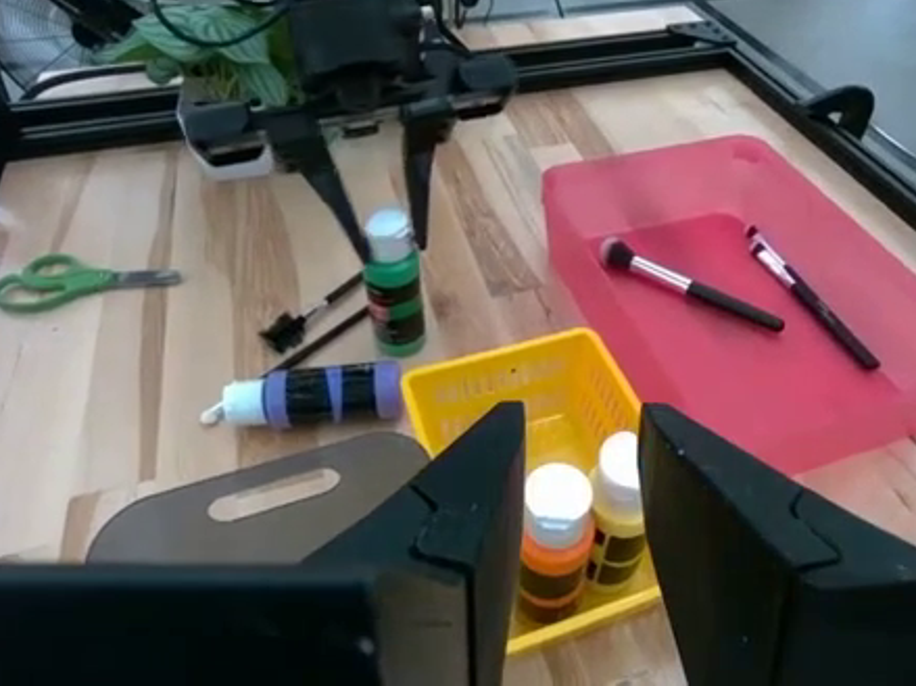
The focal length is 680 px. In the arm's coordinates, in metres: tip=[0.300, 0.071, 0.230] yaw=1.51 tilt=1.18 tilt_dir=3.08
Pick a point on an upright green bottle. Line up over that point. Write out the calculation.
Upright green bottle: pixel (391, 288)
Where the gripper would land: below the image
Gap right in the image ≈ -0.087 m
Gap up in the image ≈ 0.233 m
Image right, in the arm's axes = (cos(yaw), sin(yaw)) = (cos(1.51), sin(1.51)) = (0.061, 0.998)
Image up, in the arm's axes = (-sin(yaw), cos(yaw)) = (-0.998, 0.061)
Move = gap right × image right + gap up × image up = -0.087 × (0.061, 0.998) + 0.233 × (-0.998, 0.061) = (-0.238, -0.073) m
New position = tip + move = (0.300, 0.071) + (-0.238, -0.073) = (0.062, -0.002) m
Distance to move = √((-0.238)² + (-0.073)²) = 0.249 m
Lined up before moving (within 0.02 m)? 0.249 ≥ 0.02, so no
